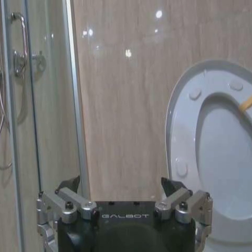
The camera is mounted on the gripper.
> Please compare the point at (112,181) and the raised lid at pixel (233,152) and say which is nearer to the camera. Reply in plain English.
The raised lid at pixel (233,152), by the look of it.
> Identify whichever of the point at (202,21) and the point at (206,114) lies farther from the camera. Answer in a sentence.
I think the point at (202,21).
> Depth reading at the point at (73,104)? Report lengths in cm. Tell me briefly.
87.2cm or so.
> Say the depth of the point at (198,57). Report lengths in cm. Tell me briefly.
Close to 84.0cm.
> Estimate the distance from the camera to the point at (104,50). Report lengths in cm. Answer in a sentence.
That's 90.2cm.
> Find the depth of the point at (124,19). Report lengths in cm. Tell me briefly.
Around 89.2cm.
